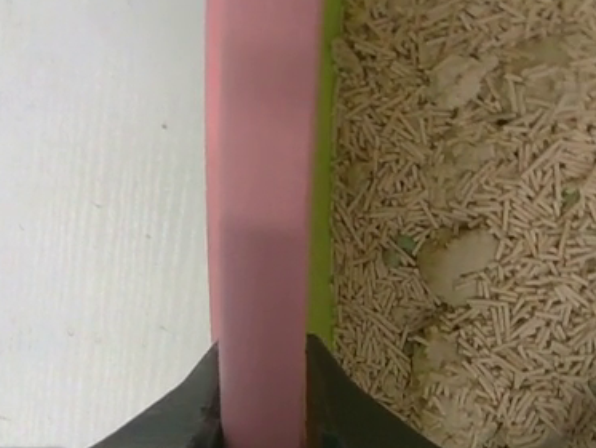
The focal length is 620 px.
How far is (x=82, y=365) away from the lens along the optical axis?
0.822 ft

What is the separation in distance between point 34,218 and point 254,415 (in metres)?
0.191

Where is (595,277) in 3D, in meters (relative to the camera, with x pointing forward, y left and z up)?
(0.198, -0.094, -0.017)

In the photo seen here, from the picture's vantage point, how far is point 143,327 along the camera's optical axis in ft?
0.800

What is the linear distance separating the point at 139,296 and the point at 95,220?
0.035 metres

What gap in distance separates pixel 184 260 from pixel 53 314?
0.206 ft

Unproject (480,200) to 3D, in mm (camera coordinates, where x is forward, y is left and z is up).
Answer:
(203, -58, 7)

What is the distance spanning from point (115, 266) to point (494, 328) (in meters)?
0.143

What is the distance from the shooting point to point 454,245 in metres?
0.205

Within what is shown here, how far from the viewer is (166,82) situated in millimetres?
232

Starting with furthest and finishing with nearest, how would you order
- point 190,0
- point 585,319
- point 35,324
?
point 35,324 → point 190,0 → point 585,319

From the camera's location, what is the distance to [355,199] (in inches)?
8.26

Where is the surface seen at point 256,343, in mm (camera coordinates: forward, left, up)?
(86, 6, -17)

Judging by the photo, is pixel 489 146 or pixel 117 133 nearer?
pixel 489 146

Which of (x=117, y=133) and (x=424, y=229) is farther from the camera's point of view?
(x=117, y=133)

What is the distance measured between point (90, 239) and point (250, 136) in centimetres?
17.8

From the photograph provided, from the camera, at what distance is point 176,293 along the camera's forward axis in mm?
240

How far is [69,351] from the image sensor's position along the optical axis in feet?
0.822

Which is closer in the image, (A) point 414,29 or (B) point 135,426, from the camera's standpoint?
(B) point 135,426

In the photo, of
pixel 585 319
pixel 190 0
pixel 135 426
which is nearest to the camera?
pixel 135 426

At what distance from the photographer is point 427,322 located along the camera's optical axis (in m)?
0.209

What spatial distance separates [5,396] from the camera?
0.258 meters

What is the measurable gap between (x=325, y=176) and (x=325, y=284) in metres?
0.036
